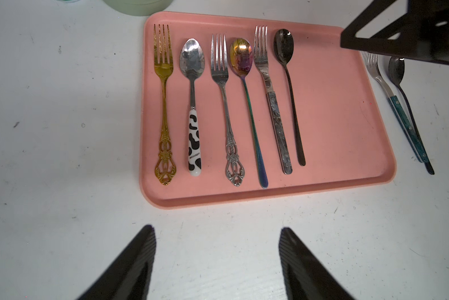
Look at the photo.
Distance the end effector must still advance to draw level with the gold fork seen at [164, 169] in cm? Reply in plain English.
About 12.6 cm along the axis.
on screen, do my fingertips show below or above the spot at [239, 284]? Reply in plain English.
The fingertips appear above the spot at [239, 284] in the frame.
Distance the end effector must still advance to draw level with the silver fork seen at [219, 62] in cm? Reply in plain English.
About 24.6 cm along the axis.
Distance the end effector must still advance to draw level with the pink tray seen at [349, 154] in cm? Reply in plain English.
About 18.6 cm along the axis.
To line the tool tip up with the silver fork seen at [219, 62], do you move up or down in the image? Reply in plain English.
It's up.
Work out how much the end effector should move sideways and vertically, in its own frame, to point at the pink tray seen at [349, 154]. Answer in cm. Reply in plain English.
Shift 20.6 cm to the right and 8.4 cm down.
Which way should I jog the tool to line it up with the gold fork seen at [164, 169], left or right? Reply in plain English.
Left, no doubt.
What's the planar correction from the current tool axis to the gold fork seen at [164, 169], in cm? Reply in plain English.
To line the gripper up with the gold fork seen at [164, 169] in its own frame, it should move 6.8 cm to the left and 6.4 cm down.
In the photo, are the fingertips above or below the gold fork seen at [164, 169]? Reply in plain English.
The fingertips appear below the gold fork seen at [164, 169] in the photo.
